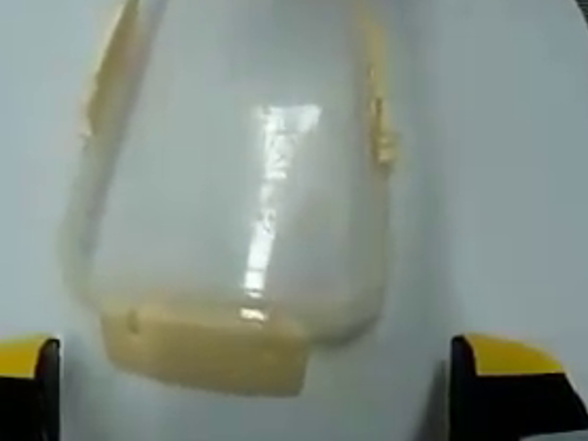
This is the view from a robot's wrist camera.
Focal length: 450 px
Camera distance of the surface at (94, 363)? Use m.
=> roughly 0.135 m
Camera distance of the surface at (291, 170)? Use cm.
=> roughly 16.3 cm
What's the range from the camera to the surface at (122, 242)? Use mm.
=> roughly 150 mm
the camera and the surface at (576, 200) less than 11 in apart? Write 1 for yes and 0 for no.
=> 1
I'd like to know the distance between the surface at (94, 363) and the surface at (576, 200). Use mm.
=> roughly 192 mm
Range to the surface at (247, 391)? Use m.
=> roughly 0.136 m
